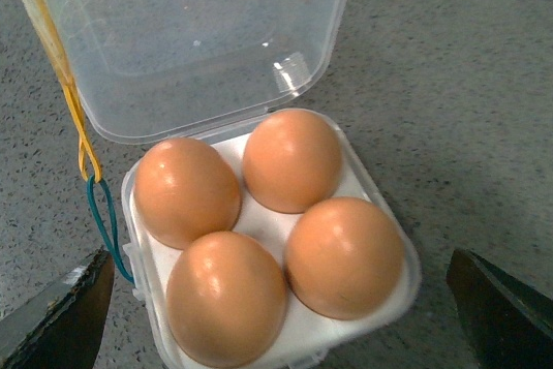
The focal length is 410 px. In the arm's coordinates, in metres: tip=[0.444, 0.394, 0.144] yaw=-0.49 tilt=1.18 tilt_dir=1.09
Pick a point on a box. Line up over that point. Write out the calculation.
Box: pixel (251, 368)
Going straight down, the gripper lands at: (265, 310)
Gap right in the picture ≈ -0.005 m
Gap up in the picture ≈ -0.013 m
Picture right, in the arm's axes = (cos(yaw), sin(yaw)) = (cos(-0.49), sin(-0.49)) = (0.882, -0.471)
Picture up, in the arm's axes = (-sin(yaw), cos(yaw)) = (0.471, 0.882)
Move = gap right × picture right + gap up × picture up = -0.005 × (0.882, -0.471) + (-0.013) × (0.471, 0.882) = (-0.011, -0.009) m
Target = tip + move = (0.444, 0.394) + (-0.011, -0.009) = (0.433, 0.385) m
Distance to move = √((-0.011)² + (-0.009)²) = 0.014 m
Lined up before the move (within 0.02 m)? 0.014 < 0.02, so yes
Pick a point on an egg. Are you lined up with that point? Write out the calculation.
Egg: pixel (224, 297)
Going straight down, the gripper lands at: (265, 310)
Gap right in the picture ≈ -0.013 m
Gap up in the picture ≈ 0.002 m
Picture right, in the arm's axes = (cos(yaw), sin(yaw)) = (cos(-0.49), sin(-0.49)) = (0.882, -0.471)
Picture up, in the arm's axes = (-sin(yaw), cos(yaw)) = (0.471, 0.882)
Move = gap right × picture right + gap up × picture up = -0.013 × (0.882, -0.471) + 0.002 × (0.471, 0.882) = (-0.011, 0.008) m
Target = tip + move = (0.444, 0.394) + (-0.011, 0.008) = (0.433, 0.402) m
Distance to move = √((-0.011)² + 0.008²) = 0.014 m
Lined up (within 0.02 m)? 0.014 < 0.02, so yes
